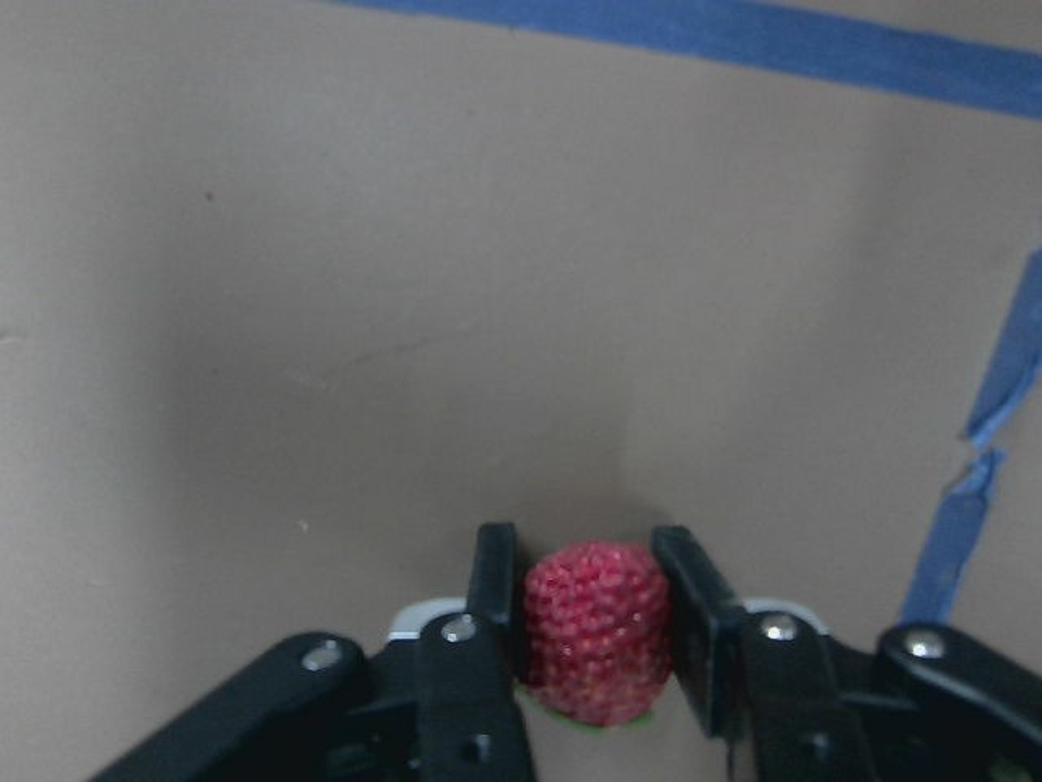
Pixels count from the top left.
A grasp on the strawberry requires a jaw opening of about 2.4 cm.
